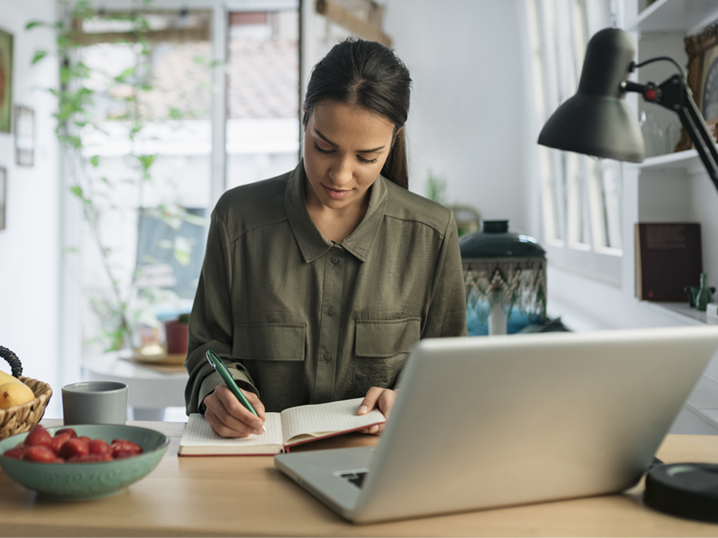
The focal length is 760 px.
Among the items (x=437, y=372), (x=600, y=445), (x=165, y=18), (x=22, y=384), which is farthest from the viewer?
(x=165, y=18)

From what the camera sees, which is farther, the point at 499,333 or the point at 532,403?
the point at 499,333

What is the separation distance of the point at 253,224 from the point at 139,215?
3113mm

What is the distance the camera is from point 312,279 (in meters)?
1.45

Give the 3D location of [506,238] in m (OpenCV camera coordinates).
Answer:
(0.43, -0.09, 2.25)

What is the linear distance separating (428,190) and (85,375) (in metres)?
2.48

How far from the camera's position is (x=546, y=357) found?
2.41 feet

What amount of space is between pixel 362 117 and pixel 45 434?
0.71 m

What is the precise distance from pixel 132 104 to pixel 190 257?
97 centimetres

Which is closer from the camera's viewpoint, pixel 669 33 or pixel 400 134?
pixel 400 134

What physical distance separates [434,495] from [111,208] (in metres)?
3.88

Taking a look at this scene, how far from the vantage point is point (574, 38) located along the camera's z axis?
144 inches

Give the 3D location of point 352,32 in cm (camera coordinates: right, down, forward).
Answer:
(-4, -136, 436)

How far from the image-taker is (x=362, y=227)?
1.44 m

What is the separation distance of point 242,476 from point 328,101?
658 millimetres

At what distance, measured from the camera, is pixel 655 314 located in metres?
2.34

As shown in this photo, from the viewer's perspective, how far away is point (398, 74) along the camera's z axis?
4.52 ft

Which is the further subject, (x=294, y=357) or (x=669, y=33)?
(x=669, y=33)

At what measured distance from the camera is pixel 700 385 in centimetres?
192

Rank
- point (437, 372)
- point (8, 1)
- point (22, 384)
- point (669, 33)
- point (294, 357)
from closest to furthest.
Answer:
point (437, 372) < point (22, 384) < point (294, 357) < point (669, 33) < point (8, 1)

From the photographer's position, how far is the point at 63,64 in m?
4.50

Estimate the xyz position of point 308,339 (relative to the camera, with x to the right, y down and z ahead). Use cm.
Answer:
(-10, 13, 145)

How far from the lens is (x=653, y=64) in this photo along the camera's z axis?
235 centimetres
